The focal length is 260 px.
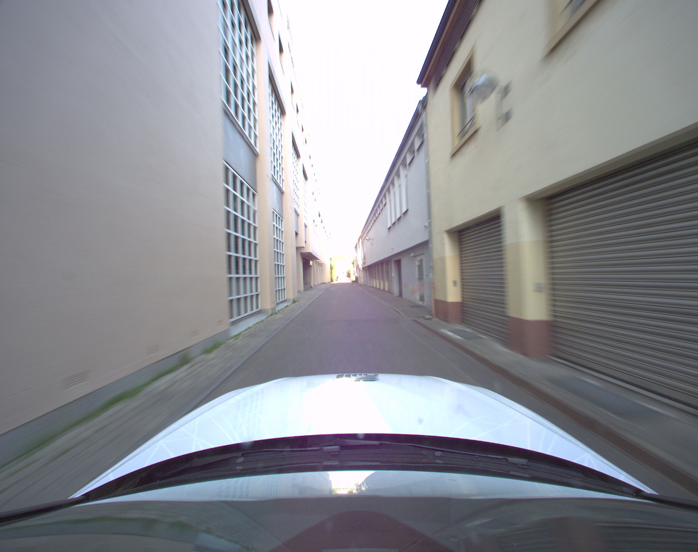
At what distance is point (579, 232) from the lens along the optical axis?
4.06 m

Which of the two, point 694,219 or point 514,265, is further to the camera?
point 514,265

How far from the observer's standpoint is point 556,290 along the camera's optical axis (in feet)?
15.1

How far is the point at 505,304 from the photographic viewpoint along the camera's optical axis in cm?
530

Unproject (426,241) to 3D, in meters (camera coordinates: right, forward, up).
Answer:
(2.84, 10.23, 1.29)

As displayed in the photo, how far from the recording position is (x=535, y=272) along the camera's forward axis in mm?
4789

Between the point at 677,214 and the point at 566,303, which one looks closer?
the point at 677,214

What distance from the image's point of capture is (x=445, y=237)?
8.20 metres

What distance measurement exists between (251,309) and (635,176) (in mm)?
9198

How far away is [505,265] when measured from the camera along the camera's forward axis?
17.2 ft

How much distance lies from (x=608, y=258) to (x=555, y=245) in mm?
967

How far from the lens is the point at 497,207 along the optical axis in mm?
5444

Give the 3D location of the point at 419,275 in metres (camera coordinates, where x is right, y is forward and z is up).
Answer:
(3.08, 12.21, -0.06)

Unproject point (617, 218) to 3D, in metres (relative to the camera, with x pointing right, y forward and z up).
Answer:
(3.53, 3.50, 0.74)

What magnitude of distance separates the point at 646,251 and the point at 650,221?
362 mm

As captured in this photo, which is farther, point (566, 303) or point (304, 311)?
point (304, 311)

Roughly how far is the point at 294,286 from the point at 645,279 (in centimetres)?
1353

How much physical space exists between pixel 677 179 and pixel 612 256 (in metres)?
1.07

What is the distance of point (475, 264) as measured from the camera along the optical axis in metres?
7.29

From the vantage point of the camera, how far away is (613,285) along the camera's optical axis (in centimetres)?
361

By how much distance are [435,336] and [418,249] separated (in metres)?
5.83

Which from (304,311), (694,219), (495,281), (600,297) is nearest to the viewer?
(694,219)

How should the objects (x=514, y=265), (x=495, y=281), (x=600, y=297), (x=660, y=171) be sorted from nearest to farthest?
(x=660, y=171) → (x=600, y=297) → (x=514, y=265) → (x=495, y=281)
